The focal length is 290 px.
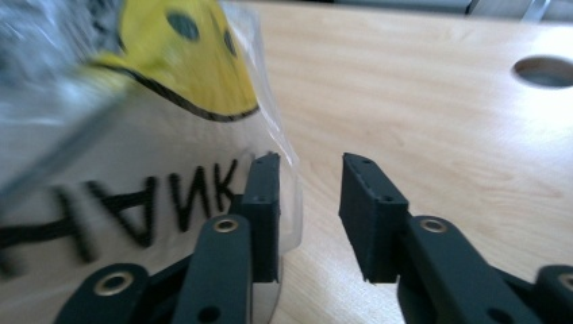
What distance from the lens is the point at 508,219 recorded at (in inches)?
7.01

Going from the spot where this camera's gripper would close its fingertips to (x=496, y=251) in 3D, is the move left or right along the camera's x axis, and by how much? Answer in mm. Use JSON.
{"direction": "right", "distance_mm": 112}

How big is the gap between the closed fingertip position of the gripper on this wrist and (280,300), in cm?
9.9

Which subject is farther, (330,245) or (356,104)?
(356,104)

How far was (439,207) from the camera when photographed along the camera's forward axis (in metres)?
0.192

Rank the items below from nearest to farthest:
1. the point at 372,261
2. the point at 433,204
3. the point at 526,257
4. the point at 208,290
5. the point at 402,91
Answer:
the point at 208,290, the point at 372,261, the point at 526,257, the point at 433,204, the point at 402,91

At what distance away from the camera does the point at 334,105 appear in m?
0.280

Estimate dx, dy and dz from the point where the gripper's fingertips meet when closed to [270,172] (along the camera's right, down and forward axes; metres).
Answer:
(-0.014, -0.003, -0.020)

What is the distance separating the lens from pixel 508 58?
27.4 cm

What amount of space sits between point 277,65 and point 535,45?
0.259 meters

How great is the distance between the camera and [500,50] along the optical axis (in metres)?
0.284

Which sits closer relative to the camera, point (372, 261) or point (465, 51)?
point (372, 261)

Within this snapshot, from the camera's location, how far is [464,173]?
0.205 metres

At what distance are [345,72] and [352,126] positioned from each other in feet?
0.280

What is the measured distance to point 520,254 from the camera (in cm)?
16.4

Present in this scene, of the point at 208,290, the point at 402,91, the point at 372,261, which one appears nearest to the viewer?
the point at 208,290

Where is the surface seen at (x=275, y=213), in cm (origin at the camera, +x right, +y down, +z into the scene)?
(-0.3, 1.3, 7.5)

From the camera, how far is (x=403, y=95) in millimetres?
270

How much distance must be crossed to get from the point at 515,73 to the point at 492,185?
0.133 m

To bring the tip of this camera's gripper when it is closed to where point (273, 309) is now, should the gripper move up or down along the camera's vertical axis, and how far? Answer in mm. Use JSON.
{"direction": "down", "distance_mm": 81}

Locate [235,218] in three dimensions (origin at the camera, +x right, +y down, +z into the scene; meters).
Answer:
(-0.012, 0.014, 0.071)

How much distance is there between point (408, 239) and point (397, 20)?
1.200 ft

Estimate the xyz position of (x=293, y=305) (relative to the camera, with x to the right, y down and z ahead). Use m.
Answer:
(0.005, 0.084, 0.171)

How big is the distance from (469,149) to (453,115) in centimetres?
3.8

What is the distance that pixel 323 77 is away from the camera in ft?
1.030

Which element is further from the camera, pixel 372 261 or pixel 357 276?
pixel 357 276

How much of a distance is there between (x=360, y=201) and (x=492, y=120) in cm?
20.7
